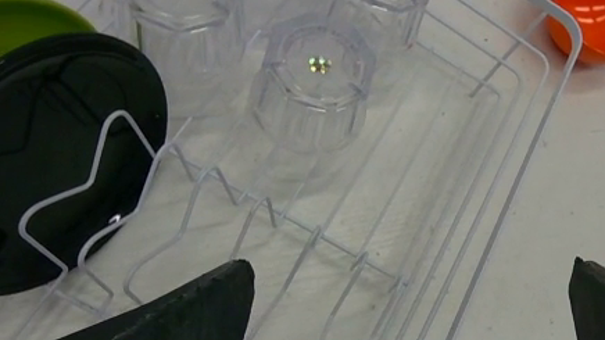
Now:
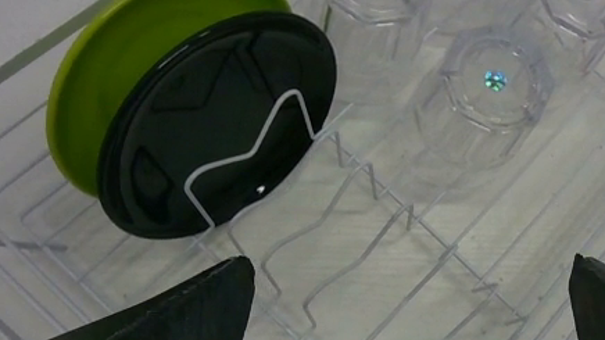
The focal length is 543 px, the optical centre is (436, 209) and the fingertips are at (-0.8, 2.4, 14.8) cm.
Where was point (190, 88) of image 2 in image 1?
[5, 130]
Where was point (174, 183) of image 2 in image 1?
[5, 233]
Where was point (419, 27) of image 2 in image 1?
[237, 28]
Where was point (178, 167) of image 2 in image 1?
[6, 214]
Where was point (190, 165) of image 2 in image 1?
[21, 208]
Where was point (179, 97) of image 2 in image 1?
out of view
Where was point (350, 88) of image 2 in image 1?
[183, 102]
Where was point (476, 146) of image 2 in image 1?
[321, 130]
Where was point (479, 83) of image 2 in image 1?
[305, 70]
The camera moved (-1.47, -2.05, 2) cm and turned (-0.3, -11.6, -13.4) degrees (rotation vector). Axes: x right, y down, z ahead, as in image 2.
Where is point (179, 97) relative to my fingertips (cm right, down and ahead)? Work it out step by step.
Match in image 1: out of view, so can't triangulate
Estimated depth ≈ 24.4 cm
Right of the camera = (x - centre x) * depth / focal length = (179 - 436) * 24.4 / 543 = -11.5 cm
Down from the camera = (y - centre y) * depth / focal length = (97 - 209) * 24.4 / 543 = -5.0 cm
Offset = (right, down, depth) - fingertips = (-11.5, -5.0, 24.4) - (-0.8, 2.4, 14.8) = (-10.7, -7.4, 9.6) cm
Between the fingers? no
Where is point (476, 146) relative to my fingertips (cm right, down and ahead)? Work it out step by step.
Match in image 1: (321, 130)
Lens distortion: small
Without the rotation = (321, 130) rotated by (0.3, 11.6, 13.4) degrees = (453, 117)
Disparity in y = 117 - 146 = -29 px
Pixels from centre = 117 - 209 = -92 px
Depth = (focal length * move down - pixels from centre * move ahead) / disparity = (543 * (-2.05) - (-92) * 2) / (-29) = (-1113.15 - (-184)) / (-29) = -929.15 / (-29) = 32.0 cm
Right of the camera = (x - centre x) * depth / focal length = (476 - 436) * 32.0 / 543 = 2.4 cm
Down from the camera = (y - centre y) * depth / focal length = (146 - 209) * 32.0 / 543 = -3.7 cm
Offset = (right, down, depth) - fingertips = (2.4, -3.7, 32.0) - (-0.8, 2.4, 14.8) = (3.2, -6.1, 17.2) cm
Between the fingers? no
